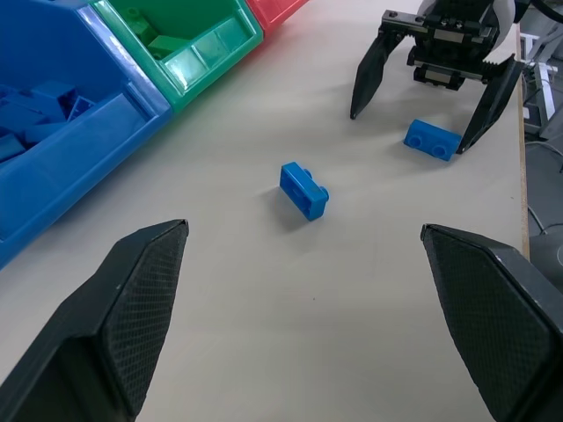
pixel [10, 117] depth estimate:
8 inches
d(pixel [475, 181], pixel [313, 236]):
4 inches
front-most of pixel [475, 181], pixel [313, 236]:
pixel [313, 236]
